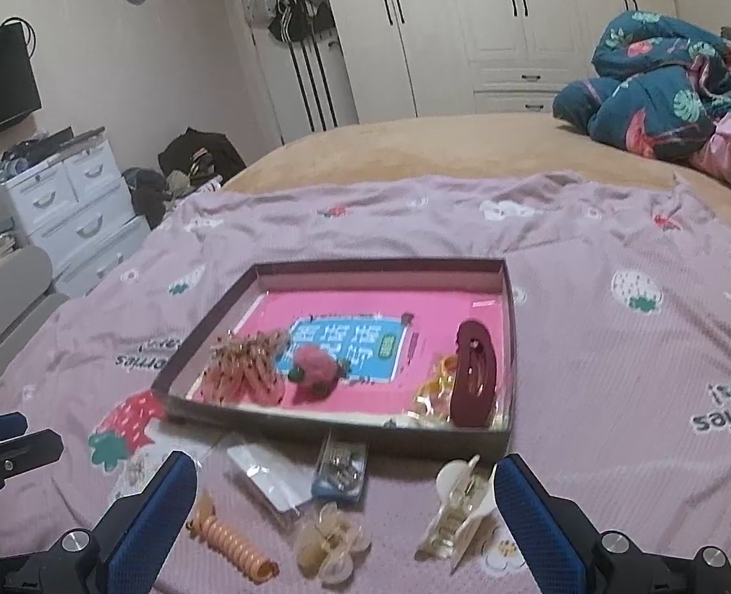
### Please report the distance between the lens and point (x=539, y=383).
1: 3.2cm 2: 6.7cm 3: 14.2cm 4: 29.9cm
4

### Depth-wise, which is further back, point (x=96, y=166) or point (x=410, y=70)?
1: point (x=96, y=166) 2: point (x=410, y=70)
2

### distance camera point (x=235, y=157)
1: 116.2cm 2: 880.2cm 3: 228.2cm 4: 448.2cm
3

